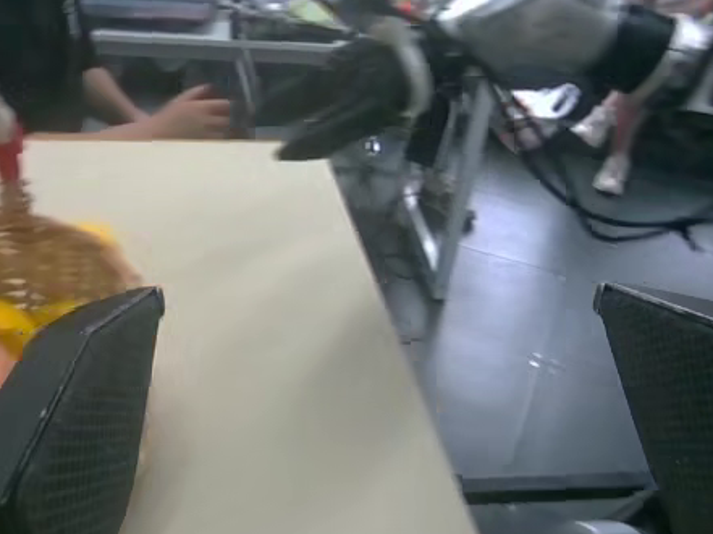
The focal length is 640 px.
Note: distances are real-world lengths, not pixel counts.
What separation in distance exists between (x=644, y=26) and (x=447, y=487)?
0.969 ft

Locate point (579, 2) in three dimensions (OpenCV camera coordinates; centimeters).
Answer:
(12.9, -15.4, 37.6)

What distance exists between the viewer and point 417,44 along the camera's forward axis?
0.38 m

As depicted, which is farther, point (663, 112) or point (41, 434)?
point (663, 112)

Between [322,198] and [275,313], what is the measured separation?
22.0 cm

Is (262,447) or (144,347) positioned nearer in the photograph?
(144,347)

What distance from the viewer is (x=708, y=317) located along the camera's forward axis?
0.08 metres

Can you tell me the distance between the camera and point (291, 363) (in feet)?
1.43

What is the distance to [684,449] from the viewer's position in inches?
3.26

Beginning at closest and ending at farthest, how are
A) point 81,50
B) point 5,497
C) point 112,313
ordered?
1. point 5,497
2. point 112,313
3. point 81,50

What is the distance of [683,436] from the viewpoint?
8.3 cm

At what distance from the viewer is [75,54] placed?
95.2 centimetres

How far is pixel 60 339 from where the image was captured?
2.88 inches

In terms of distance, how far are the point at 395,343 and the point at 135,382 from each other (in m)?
0.40

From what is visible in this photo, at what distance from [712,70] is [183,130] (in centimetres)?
64.7

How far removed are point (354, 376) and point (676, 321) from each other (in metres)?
0.36

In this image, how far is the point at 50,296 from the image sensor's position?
39.6cm

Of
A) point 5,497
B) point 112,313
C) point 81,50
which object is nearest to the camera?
point 5,497

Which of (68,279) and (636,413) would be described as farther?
(68,279)

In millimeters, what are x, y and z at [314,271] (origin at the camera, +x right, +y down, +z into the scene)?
(-37, 3, 542)

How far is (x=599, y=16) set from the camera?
38.3 centimetres

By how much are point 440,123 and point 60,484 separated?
37.9 cm

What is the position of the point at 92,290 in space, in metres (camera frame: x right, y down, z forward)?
(-0.167, 0.015, 0.392)
